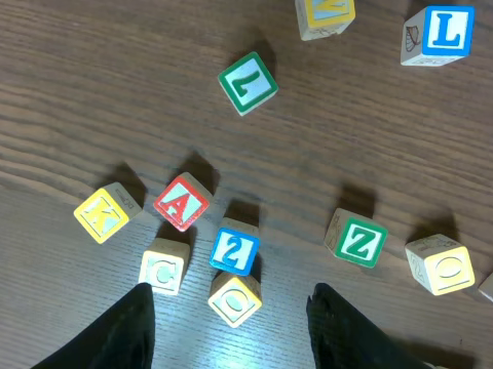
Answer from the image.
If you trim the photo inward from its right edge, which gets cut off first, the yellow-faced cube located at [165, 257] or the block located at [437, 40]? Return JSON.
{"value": "the block"}
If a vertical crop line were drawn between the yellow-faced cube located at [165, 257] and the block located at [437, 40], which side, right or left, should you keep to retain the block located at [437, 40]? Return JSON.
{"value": "right"}
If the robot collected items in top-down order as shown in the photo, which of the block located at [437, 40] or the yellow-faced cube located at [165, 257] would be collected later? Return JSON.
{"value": "the yellow-faced cube"}
